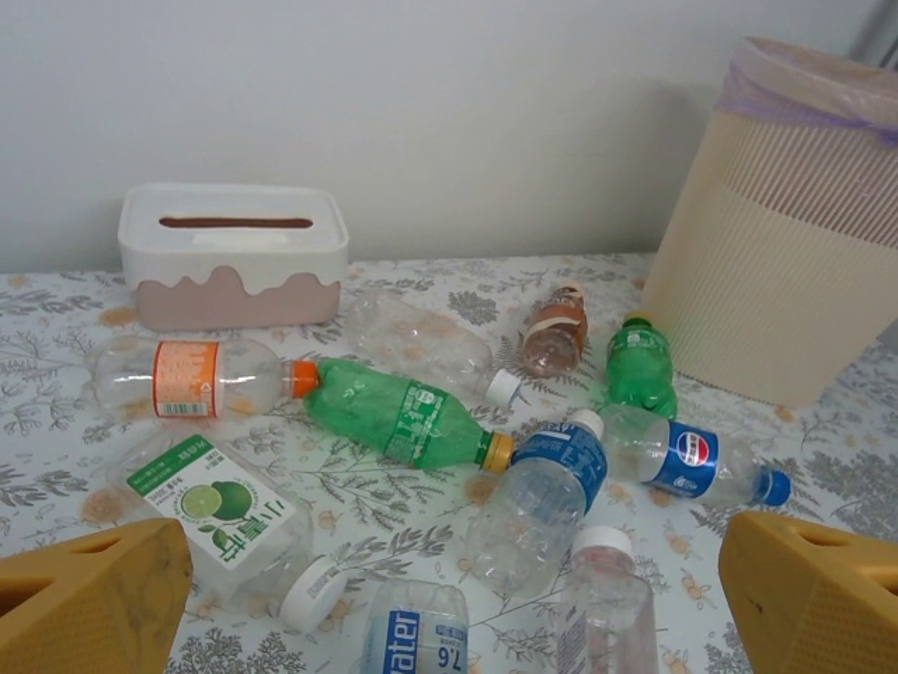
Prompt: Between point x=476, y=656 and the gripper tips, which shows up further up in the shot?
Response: The gripper tips are further up in the shot.

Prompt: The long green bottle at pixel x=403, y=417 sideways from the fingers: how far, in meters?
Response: My estimate is 0.034 m left.

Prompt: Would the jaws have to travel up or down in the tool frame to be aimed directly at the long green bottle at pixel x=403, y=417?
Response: The gripper should go down.

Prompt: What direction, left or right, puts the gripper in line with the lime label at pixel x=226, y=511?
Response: Left!

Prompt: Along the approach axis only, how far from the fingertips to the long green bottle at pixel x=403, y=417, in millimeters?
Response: 269 mm from the fingertips.

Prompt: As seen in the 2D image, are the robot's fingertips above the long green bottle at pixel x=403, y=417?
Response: No.

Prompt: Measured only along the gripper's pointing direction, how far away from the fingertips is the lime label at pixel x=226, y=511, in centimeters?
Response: Approx. 18.4 cm.

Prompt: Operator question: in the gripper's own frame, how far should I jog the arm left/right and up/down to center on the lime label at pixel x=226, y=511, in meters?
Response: Move 0.135 m left and 0.165 m down.

